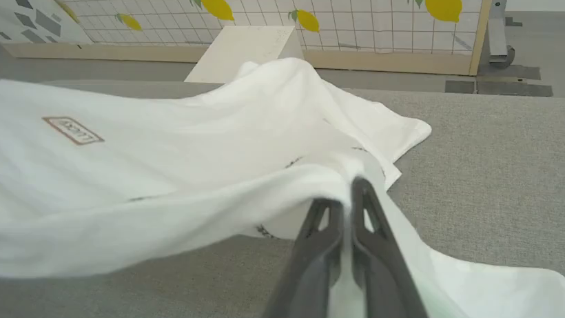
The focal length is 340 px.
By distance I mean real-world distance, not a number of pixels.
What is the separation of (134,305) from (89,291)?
0.047 metres

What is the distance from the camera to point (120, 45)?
1.242 metres

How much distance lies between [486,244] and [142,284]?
0.888ft

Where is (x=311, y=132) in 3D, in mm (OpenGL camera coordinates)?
(28, 26, -329)

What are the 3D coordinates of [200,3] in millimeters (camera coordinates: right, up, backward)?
(-220, 429, -967)

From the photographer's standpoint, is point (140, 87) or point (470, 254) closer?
point (470, 254)

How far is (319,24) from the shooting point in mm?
875

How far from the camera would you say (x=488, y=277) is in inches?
8.54

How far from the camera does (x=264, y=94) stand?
372 mm

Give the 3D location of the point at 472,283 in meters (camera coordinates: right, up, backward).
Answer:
(0.129, -0.086, -0.217)

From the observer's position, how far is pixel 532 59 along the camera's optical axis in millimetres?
787

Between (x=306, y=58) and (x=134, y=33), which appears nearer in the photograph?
(x=306, y=58)

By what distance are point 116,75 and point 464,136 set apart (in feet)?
4.136

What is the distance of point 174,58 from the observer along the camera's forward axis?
1208 millimetres

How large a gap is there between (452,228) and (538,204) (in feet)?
0.237

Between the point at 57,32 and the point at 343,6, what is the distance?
1070mm

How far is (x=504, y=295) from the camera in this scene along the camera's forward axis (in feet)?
0.677

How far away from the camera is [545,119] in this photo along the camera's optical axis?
292 mm

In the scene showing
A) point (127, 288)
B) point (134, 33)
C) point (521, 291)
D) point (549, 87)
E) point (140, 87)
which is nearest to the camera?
point (521, 291)

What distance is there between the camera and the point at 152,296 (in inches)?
11.23

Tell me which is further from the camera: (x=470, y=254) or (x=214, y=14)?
(x=214, y=14)

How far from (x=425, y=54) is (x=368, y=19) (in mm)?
170

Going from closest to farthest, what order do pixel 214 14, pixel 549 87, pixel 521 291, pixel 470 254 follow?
pixel 521 291, pixel 470 254, pixel 549 87, pixel 214 14
